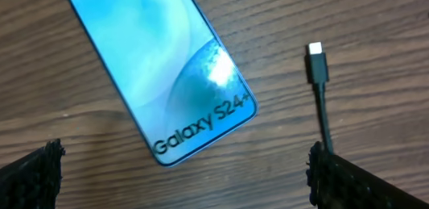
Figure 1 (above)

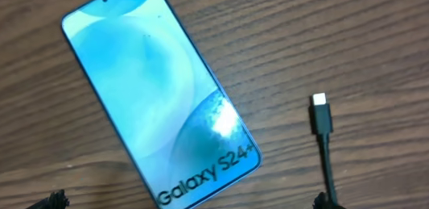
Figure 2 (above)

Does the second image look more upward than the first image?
yes

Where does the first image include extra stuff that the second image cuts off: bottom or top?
bottom

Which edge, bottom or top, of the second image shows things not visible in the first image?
top

